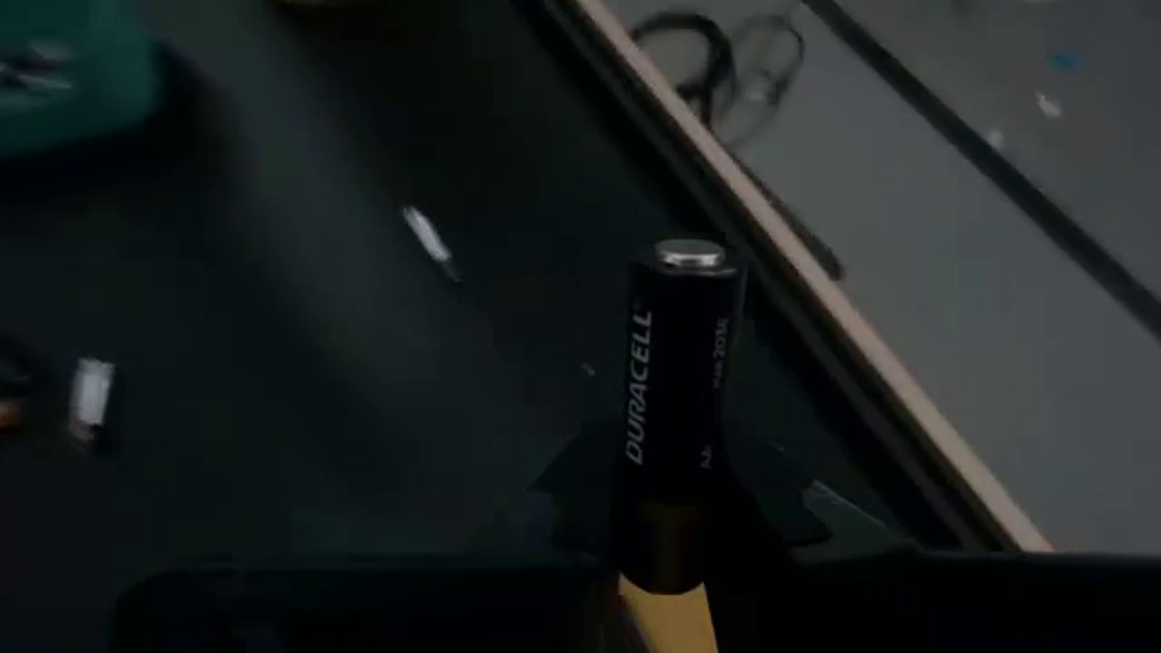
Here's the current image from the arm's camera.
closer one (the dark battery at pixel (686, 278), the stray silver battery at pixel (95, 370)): dark battery
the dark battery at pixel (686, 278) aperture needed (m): 0.013
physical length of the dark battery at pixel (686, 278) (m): 0.048
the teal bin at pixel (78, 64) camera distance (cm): 30.4
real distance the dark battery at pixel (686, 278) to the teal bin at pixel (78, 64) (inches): 15.1
